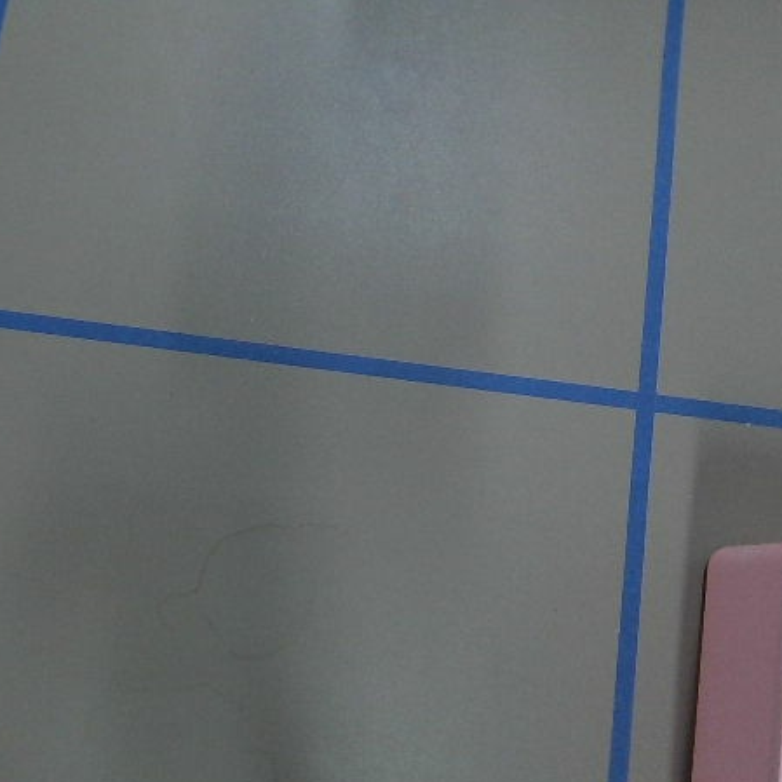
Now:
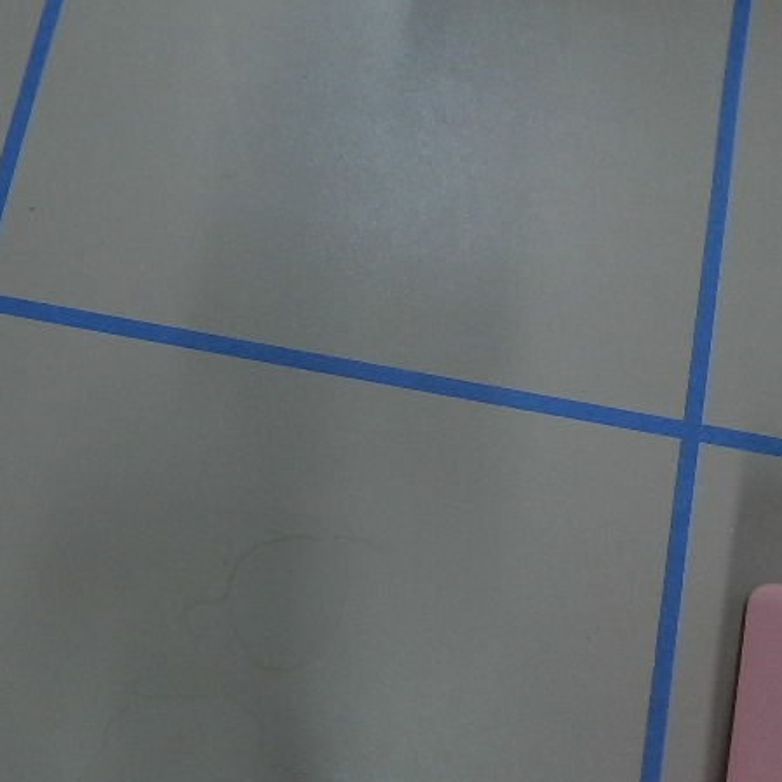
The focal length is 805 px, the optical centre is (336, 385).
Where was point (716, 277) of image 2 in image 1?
[664, 250]
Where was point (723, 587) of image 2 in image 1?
[683, 553]
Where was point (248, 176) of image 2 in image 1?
[200, 174]
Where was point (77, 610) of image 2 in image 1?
[53, 610]
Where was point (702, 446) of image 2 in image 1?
[657, 416]
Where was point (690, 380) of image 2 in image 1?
[643, 352]
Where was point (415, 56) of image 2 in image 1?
[359, 46]
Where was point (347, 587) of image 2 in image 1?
[317, 573]
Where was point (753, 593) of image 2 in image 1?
[712, 556]
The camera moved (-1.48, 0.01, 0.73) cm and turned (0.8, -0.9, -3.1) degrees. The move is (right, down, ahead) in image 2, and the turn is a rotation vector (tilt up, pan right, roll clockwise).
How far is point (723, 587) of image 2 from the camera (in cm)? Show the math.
Match in image 1: (683, 553)
Lens distortion: small
With the camera's turn undone = (683, 553) rotated by (-0.8, 0.9, 3.1) degrees = (689, 585)
Disparity in x = 689 - 723 = -34 px
Pixels from centre = 689 - 336 = 353 px
Depth = (focal length * move right - pixels from centre * move ahead) / disparity = (805 * (-1.48) - 353 * 0.73) / (-34) = (-1191.4 - 257.69) / (-34) = -1449.09 / (-34) = 42.6 cm
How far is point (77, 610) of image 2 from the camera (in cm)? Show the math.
Match in image 1: (53, 610)
Lens distortion: small
With the camera's turn undone = (53, 610) rotated by (-0.8, 0.9, 3.1) degrees = (54, 606)
Disparity in x = 54 - 77 = -23 px
Pixels from centre = 54 - 336 = -282 px
Depth = (focal length * move right - pixels from centre * move ahead) / disparity = (805 * (-1.48) - (-282) * 0.73) / (-23) = (-1191.4 - (-205.86)) / (-23) = -985.54 / (-23) = 42.8 cm
